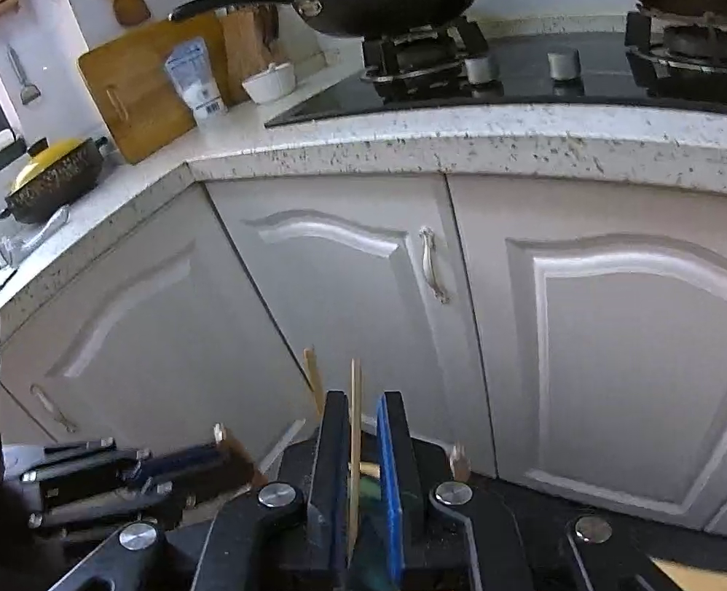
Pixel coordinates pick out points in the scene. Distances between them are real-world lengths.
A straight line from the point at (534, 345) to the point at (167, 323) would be 0.58m long.
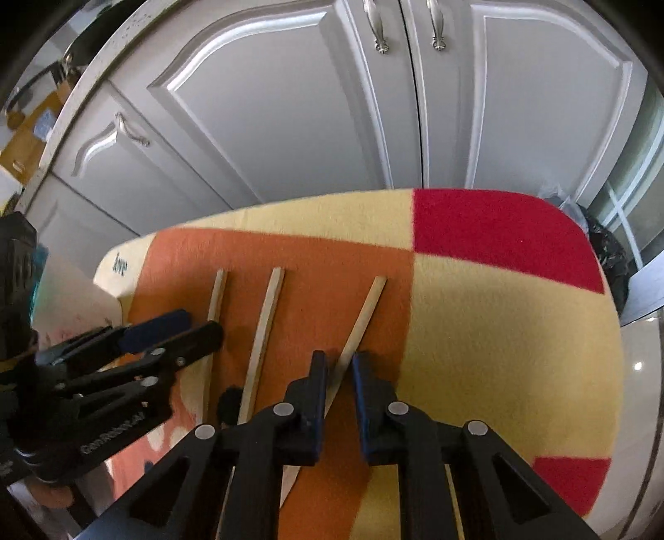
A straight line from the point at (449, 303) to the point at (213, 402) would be 0.15m long.
